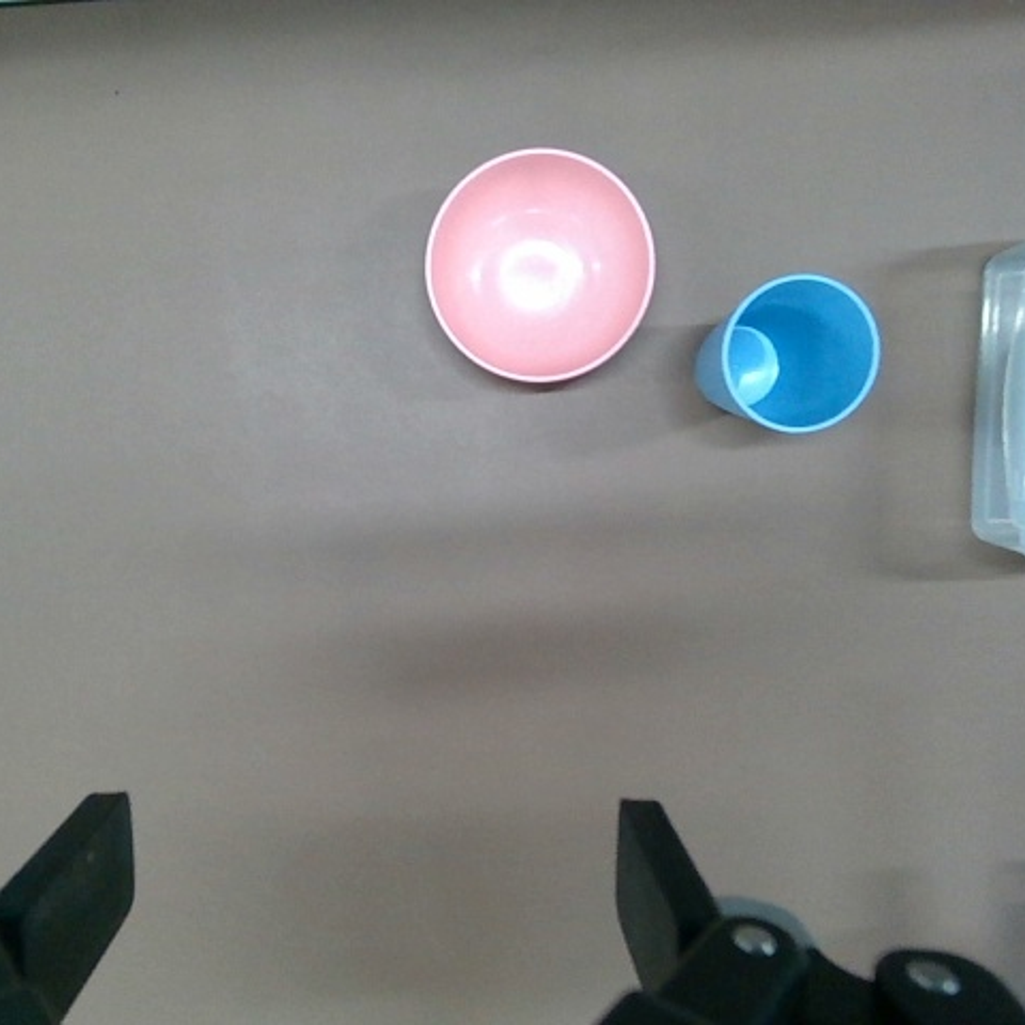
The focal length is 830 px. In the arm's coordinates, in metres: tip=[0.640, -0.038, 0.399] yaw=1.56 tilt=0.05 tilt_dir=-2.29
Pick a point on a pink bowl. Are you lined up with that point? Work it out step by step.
Pink bowl: at (539, 246)
Going straight down, the gripper lands at: (439, 555)
Gap right in the image ≈ 0.067 m
Gap up in the image ≈ 0.200 m
Image right, in the arm's axes = (cos(yaw), sin(yaw)) = (cos(1.56), sin(1.56)) = (0.011, 1.000)
Image up, in the arm's axes = (-sin(yaw), cos(yaw)) = (-1.000, 0.011)
Move = gap right × image right + gap up × image up = 0.067 × (0.011, 1.000) + 0.200 × (-1.000, 0.011) = (-0.199, 0.069) m
New position = tip + move = (0.640, -0.038) + (-0.199, 0.069) = (0.441, 0.031) m
Length of the move = √((-0.199)² + 0.069²) = 0.211 m
Lined up (within 0.02 m)? 0.211 ≥ 0.02, so no
